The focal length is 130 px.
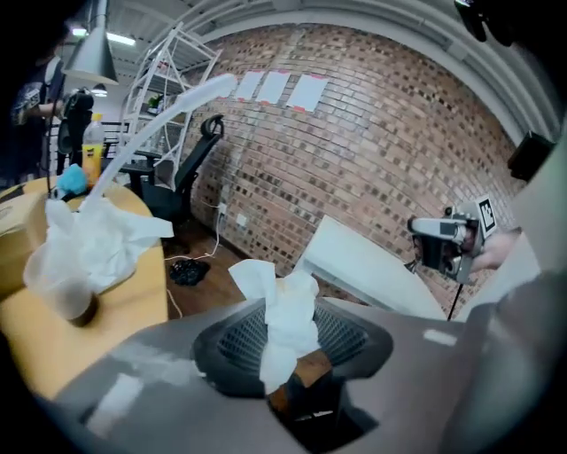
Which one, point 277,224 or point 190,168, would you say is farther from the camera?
point 277,224

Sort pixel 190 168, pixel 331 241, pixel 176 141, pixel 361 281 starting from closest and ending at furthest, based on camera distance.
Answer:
pixel 361 281
pixel 331 241
pixel 190 168
pixel 176 141

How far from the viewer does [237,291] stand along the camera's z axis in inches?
37.56

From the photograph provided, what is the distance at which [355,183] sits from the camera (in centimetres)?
78.1

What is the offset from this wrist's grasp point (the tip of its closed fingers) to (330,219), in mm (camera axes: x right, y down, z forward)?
(273, -130, 722)

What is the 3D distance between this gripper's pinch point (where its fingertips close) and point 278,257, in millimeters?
1035

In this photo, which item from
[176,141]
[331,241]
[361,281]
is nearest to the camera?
[361,281]

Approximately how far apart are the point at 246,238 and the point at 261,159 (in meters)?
0.683

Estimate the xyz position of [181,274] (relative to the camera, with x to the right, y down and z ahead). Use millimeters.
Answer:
(-745, 303, 774)

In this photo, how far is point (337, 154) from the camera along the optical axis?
0.767 metres

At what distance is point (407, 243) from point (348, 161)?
0.692m

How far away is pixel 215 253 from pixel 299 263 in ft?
3.451

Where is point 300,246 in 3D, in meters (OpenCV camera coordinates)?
(0.106, 0.115, 1.031)

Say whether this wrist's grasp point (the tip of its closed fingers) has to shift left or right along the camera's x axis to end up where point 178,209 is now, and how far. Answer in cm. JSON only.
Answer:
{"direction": "left", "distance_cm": 71.5}

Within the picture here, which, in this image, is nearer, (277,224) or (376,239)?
(376,239)

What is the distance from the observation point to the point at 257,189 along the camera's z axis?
1023mm

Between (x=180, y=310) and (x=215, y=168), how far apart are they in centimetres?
119.4

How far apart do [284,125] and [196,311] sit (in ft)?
4.620

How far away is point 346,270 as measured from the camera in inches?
14.27

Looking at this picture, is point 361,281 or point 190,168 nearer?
point 361,281

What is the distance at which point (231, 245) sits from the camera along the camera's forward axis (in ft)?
4.127

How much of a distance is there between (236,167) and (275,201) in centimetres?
46.9

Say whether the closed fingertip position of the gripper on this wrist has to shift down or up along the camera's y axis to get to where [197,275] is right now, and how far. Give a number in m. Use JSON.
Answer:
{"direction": "down", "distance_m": 0.262}

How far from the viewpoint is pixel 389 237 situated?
2.588 ft

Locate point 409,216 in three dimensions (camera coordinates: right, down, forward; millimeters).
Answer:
(815, -98, 705)

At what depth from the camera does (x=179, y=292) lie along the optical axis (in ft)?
2.376

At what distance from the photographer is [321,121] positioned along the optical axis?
2.395 feet
